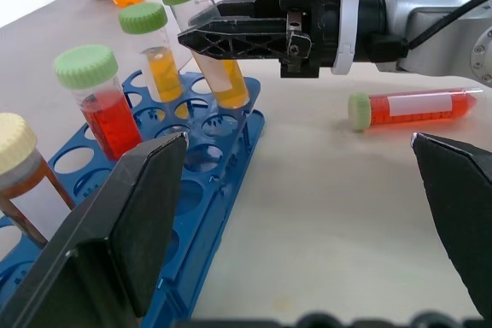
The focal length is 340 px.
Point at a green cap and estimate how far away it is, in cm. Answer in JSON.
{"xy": [86, 66], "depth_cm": 20.0}
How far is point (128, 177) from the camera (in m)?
0.070
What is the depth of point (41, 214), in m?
0.181
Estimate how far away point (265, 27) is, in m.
0.216
